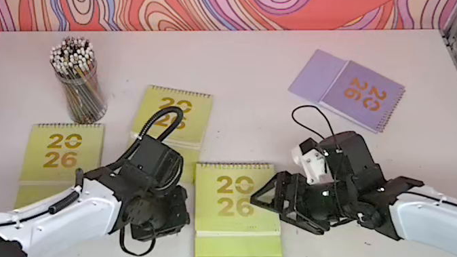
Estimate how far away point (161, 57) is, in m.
1.247
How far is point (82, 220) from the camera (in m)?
0.566
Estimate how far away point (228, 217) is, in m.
0.894
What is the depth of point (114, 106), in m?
1.093
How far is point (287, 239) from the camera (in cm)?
90.4
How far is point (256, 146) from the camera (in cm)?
102.2
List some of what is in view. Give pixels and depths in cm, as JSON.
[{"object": "purple 2026 calendar", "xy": [348, 88], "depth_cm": 110.8}, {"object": "clear cup of coloured pencils", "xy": [74, 60], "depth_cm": 92.7}]
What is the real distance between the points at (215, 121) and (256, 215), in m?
0.252
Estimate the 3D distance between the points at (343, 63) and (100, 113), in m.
0.565
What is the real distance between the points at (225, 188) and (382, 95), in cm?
43.2
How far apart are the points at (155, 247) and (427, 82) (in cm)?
73.9
